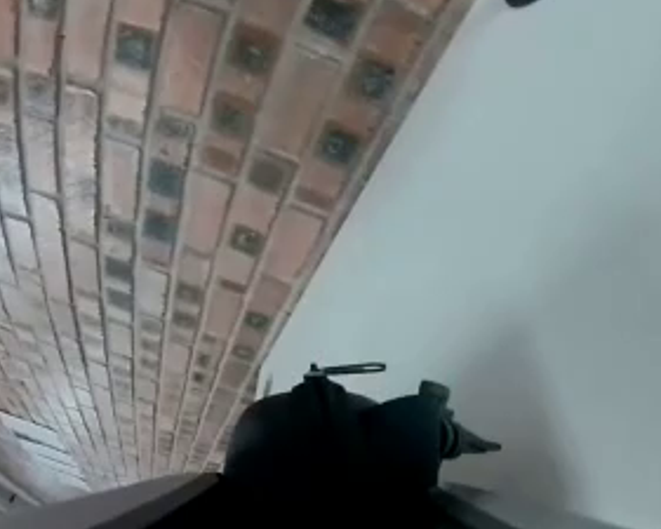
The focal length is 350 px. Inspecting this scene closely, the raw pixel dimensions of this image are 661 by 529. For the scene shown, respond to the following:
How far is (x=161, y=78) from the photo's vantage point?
13.39 inches

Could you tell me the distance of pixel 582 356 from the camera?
4.00 inches

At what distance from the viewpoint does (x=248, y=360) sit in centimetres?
65.6

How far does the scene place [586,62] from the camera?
0.452 ft

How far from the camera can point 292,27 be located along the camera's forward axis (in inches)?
12.18

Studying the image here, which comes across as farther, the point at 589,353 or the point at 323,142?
the point at 323,142

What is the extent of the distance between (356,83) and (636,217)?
0.995 ft

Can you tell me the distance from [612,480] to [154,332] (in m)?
0.682

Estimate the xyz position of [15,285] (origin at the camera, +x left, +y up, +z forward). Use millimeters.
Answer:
(605, -25, 547)

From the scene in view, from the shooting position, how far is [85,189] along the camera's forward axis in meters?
0.424

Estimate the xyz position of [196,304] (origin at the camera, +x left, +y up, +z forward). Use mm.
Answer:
(221, -63, 561)

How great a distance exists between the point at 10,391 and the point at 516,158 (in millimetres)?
1399

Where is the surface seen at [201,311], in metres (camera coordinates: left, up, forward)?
(0.218, -0.077, 0.572)

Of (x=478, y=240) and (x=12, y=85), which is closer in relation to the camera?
(x=478, y=240)

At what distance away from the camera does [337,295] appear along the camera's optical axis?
1.229 ft

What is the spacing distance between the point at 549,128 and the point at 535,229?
0.054 meters

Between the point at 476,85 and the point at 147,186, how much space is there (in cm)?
38.6

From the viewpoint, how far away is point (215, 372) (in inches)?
27.14

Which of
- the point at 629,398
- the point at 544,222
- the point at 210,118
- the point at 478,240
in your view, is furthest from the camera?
the point at 210,118

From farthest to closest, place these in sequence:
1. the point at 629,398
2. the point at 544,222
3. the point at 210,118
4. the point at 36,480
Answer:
the point at 36,480, the point at 210,118, the point at 544,222, the point at 629,398

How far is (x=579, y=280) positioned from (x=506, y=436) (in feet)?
0.207

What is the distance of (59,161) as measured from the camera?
0.396 meters

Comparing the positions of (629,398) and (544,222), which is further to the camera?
(544,222)
